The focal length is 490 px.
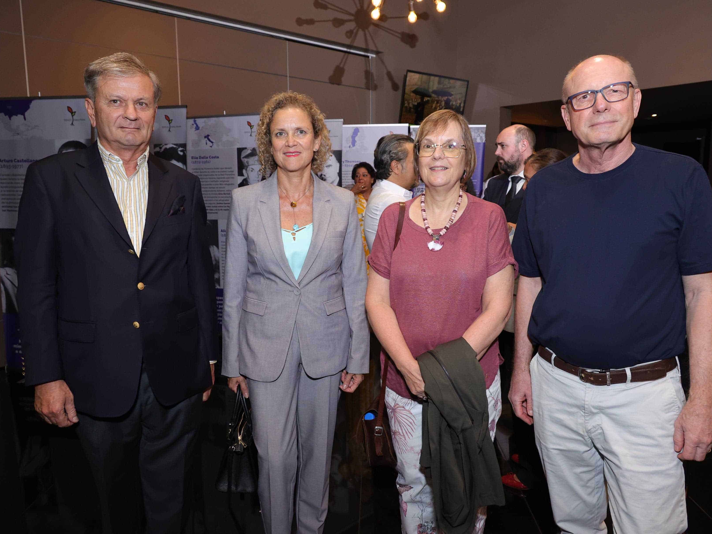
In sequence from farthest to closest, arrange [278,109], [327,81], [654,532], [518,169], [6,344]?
1. [327,81]
2. [6,344]
3. [518,169]
4. [278,109]
5. [654,532]

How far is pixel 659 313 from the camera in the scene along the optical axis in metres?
1.55

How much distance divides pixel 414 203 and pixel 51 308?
1.41 m

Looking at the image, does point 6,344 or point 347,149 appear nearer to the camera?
point 6,344

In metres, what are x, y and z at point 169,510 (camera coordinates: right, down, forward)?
(-0.77, 1.00, 2.01)

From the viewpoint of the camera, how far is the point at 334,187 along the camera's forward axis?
218 cm

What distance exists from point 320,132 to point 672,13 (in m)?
6.92

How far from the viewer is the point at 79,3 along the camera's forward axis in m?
5.02

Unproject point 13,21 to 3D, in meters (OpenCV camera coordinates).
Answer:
(-3.28, -2.35, 4.68)

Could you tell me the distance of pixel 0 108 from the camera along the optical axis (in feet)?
14.0

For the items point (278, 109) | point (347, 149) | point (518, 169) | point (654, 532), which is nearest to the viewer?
point (654, 532)

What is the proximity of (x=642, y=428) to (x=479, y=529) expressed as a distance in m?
0.73

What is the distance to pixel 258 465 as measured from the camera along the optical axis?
2137 mm

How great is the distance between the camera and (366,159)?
251 inches

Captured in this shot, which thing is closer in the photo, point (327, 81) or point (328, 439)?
point (328, 439)

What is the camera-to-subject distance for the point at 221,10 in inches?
243

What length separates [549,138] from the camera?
13274 millimetres

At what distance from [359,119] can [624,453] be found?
24.1 ft

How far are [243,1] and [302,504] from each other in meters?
6.32

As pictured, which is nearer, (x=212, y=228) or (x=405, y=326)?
(x=405, y=326)

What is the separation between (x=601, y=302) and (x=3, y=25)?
5667 millimetres

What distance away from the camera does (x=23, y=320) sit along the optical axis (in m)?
1.72

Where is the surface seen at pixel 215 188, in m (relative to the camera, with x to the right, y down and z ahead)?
(-1.46, -0.81, 5.05)
